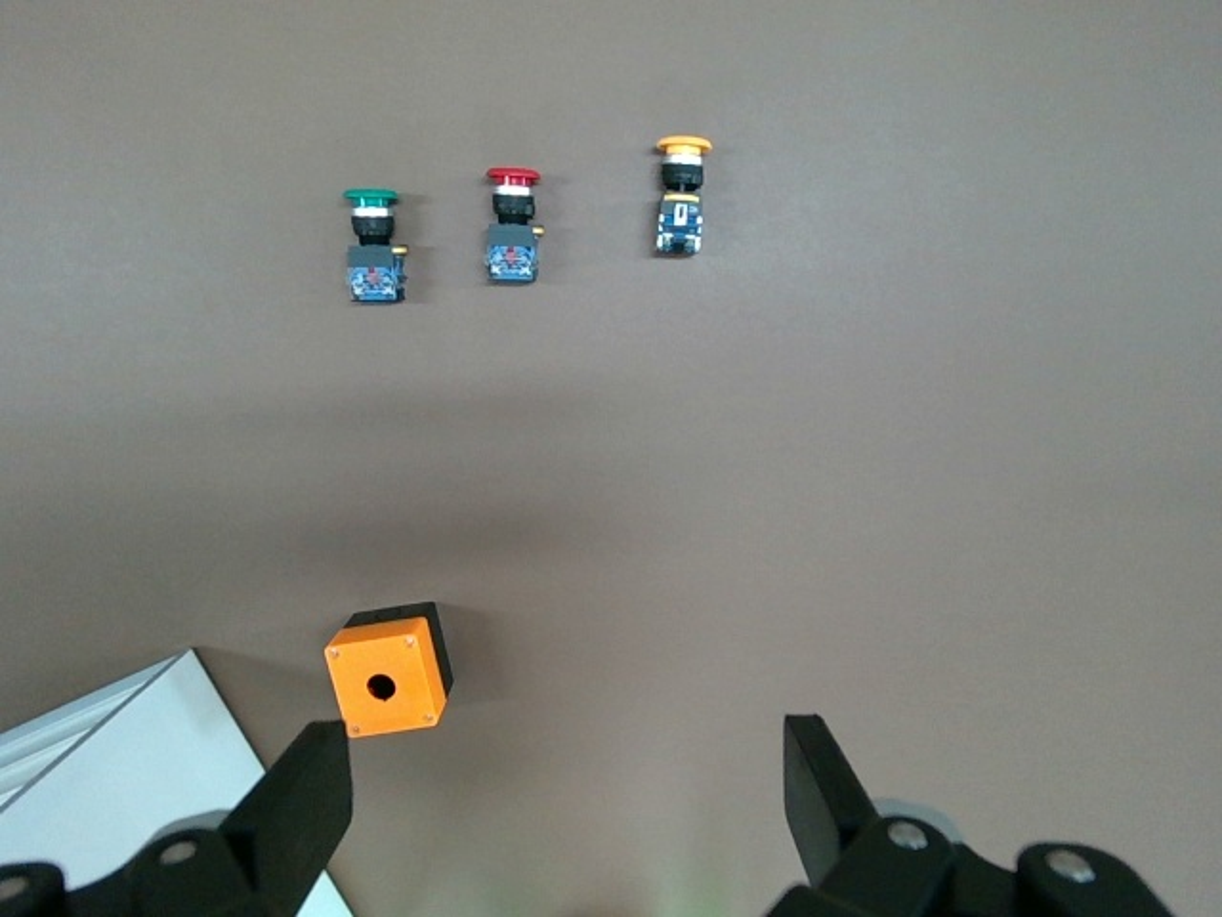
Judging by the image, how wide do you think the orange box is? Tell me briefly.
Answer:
Measured across, the orange box comes to 8.7cm.
